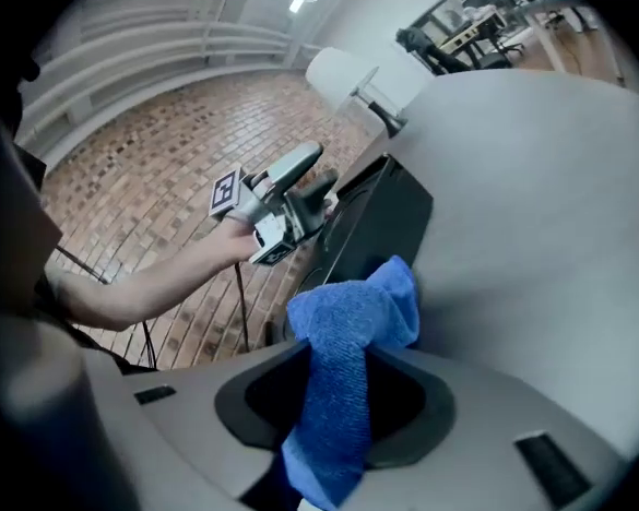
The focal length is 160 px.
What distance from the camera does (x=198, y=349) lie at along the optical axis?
47.3cm

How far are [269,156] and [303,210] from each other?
3.134 ft

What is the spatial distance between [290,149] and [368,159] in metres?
0.715

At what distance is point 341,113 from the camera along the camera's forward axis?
183.0cm

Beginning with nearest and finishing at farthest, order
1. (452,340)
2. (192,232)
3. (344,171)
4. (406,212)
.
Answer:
(452,340) < (406,212) < (192,232) < (344,171)

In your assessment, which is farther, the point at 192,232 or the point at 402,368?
the point at 192,232

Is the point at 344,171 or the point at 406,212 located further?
the point at 344,171

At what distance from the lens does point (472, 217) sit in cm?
11.5

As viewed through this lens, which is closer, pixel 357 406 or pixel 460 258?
pixel 357 406

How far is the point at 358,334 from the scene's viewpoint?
0.307 feet

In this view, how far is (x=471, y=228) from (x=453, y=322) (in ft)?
0.281

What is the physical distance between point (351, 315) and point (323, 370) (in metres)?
0.040

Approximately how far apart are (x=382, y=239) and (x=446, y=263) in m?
0.063

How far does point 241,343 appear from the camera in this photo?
0.555m

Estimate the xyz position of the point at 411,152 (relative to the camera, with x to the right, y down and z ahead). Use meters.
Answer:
(0.198, -0.231, 0.297)

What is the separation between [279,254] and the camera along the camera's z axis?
23.0cm

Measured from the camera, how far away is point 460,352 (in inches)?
3.07

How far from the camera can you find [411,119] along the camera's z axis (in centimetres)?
40.9

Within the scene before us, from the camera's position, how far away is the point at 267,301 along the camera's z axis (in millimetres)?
658

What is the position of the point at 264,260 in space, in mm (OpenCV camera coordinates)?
(-77, 7, 226)

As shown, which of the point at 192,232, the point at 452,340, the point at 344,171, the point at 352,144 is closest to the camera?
the point at 452,340

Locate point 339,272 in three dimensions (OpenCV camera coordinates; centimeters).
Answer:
(1.6, 1.4, 13.7)

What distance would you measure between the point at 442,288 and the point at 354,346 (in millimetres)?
91
